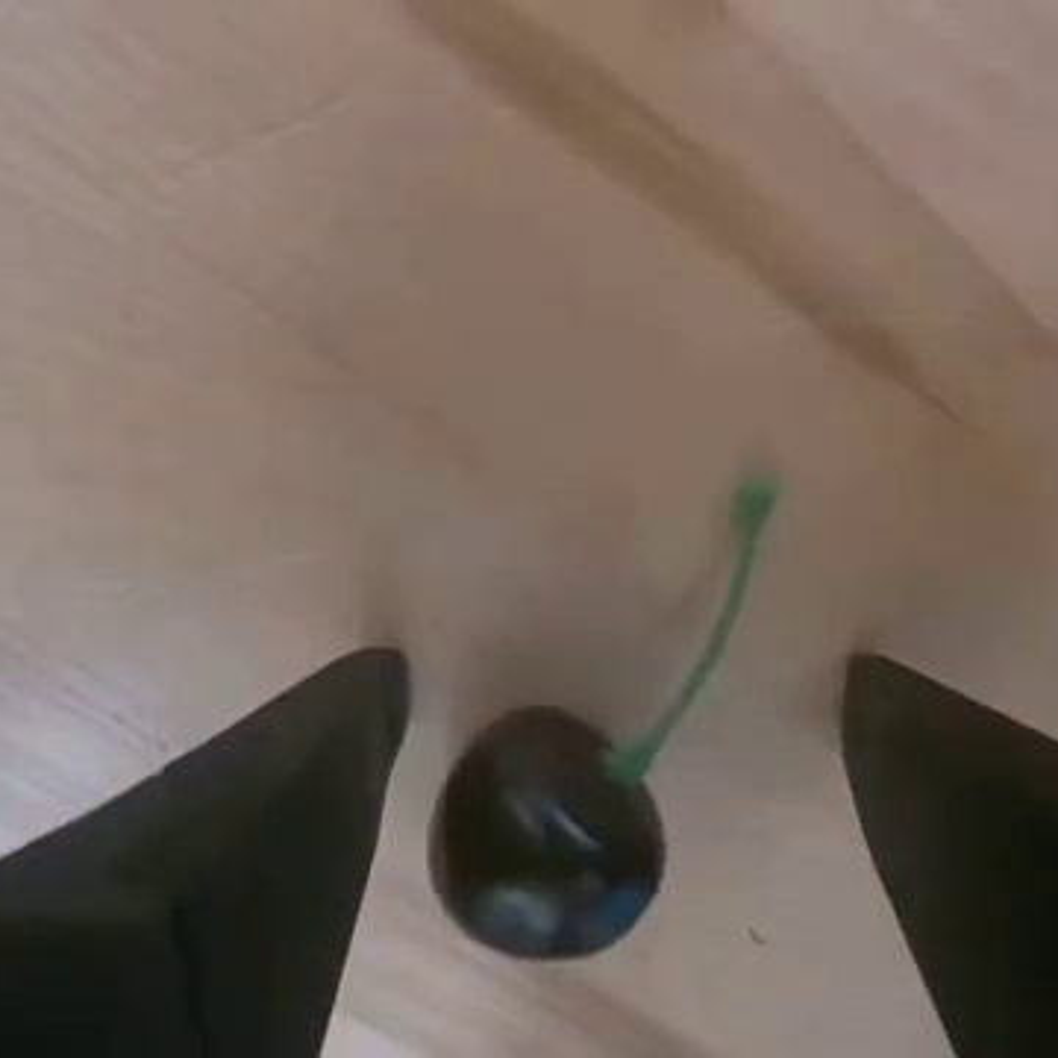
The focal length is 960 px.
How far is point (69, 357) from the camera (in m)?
0.091
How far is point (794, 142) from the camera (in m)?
0.082
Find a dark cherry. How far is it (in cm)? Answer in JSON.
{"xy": [545, 833], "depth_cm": 9.7}
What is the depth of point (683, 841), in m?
0.112
